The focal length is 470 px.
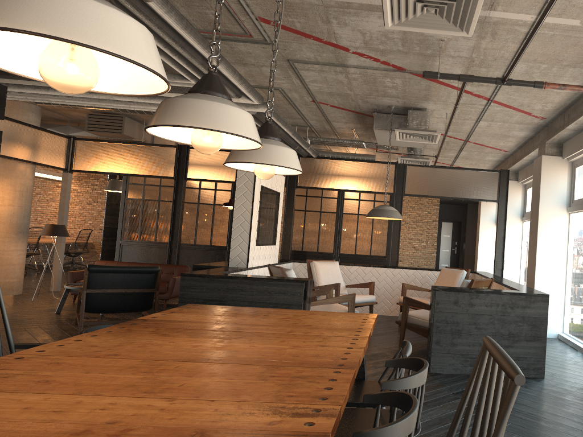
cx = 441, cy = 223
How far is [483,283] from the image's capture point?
531 centimetres

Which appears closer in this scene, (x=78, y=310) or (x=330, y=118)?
(x=78, y=310)

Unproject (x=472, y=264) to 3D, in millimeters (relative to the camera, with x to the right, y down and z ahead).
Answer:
(990, 1343, 15284)

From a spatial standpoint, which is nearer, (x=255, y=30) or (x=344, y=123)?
(x=255, y=30)

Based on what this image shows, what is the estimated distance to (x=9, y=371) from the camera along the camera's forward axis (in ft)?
4.63

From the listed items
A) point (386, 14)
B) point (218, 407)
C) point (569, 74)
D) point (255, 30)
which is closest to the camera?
point (218, 407)

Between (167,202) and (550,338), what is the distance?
310 inches

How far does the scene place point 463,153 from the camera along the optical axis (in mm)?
9513

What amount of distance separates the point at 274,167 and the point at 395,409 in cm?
129

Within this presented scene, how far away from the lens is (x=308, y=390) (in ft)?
4.63

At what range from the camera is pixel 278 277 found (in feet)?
15.1

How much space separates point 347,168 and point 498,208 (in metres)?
2.92

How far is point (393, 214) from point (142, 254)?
247 inches

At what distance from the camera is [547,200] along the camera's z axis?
6988 millimetres

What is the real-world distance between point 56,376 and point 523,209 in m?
8.94

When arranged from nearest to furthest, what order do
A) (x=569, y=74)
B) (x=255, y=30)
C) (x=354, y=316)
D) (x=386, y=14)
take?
(x=354, y=316)
(x=386, y=14)
(x=255, y=30)
(x=569, y=74)

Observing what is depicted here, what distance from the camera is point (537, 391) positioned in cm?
421

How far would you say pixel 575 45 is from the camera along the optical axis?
4218mm

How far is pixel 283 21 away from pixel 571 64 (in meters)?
2.72

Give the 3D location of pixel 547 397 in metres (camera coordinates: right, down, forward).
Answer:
(0.91, 1.50, 4.07)

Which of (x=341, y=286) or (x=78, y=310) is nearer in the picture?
(x=78, y=310)

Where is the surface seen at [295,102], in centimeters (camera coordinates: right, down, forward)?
(-206, -169, 663)

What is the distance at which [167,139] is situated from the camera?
5.51 feet
